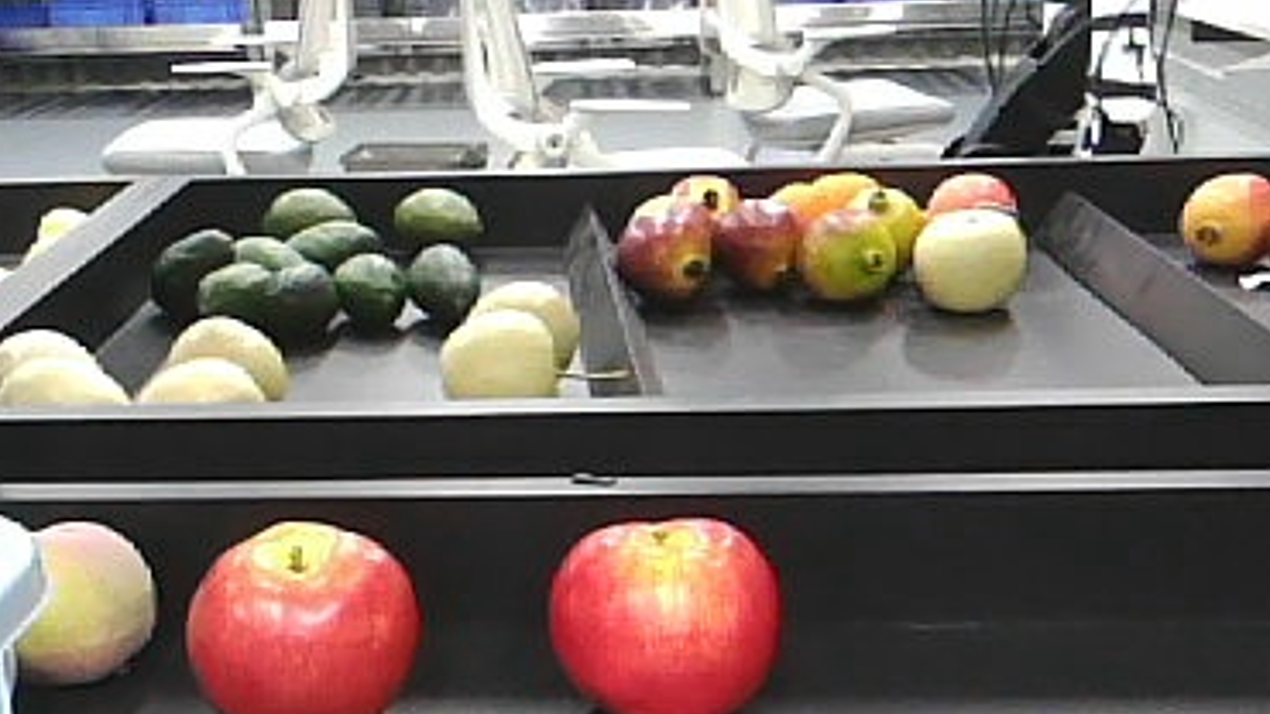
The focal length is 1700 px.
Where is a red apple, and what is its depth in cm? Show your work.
Pixel: (307, 609)
Opposite edges: (187, 633), (417, 633)
Apparent size = 417 − 187 = 230 px
Real size ≈ 9.6 cm
Distance from the camera = focal length × real size ÷ apparent size = 1700 × 9.6 ÷ 230 = 71.0 cm
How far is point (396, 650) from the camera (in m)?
0.721
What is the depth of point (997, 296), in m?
1.327
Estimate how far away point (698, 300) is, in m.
1.412
